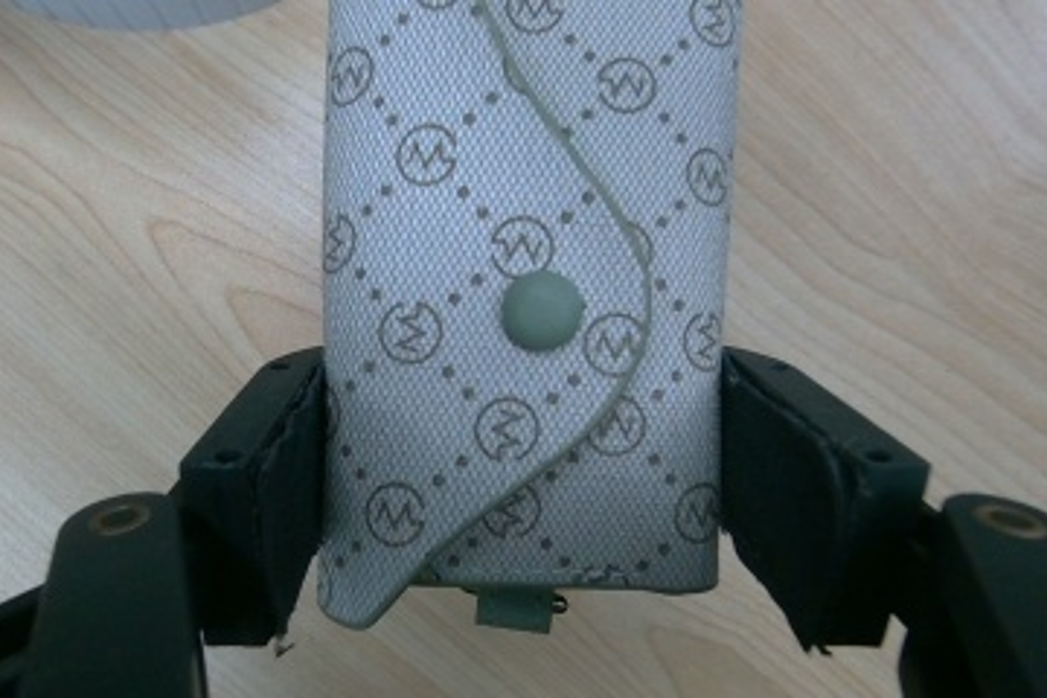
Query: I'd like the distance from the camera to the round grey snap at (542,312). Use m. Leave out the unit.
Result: 0.082
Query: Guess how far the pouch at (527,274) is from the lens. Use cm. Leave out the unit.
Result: 8.4
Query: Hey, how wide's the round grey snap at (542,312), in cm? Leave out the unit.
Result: 1.1
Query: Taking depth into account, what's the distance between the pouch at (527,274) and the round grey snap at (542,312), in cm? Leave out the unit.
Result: 0.5
